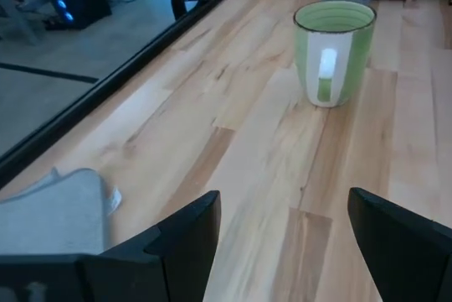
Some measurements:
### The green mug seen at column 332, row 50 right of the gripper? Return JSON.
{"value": true}

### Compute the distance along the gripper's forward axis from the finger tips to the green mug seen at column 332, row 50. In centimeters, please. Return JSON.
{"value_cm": 19.6}

